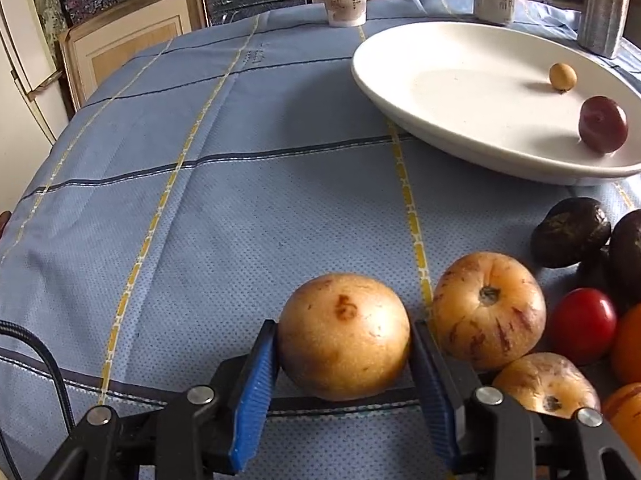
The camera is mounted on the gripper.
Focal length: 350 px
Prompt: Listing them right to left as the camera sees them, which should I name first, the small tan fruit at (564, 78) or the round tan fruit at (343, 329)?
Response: the small tan fruit

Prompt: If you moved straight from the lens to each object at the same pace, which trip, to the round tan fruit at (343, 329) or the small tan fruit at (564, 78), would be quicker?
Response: the round tan fruit

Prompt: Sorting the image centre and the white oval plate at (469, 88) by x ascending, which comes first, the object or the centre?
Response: the centre

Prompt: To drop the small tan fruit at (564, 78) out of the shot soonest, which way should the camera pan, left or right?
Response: left

